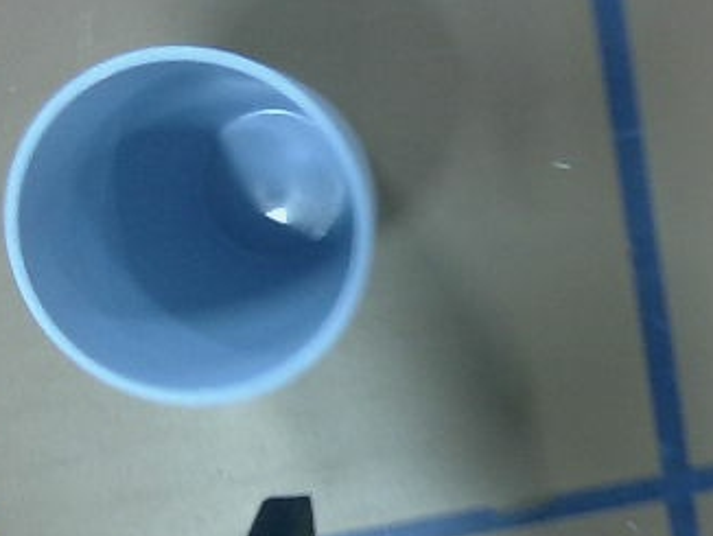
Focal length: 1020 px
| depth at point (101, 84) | 23 cm |
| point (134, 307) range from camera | 27 cm |
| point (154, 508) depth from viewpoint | 36 cm |
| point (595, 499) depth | 34 cm |
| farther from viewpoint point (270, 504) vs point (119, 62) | Point (119, 62) |
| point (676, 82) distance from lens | 31 cm |
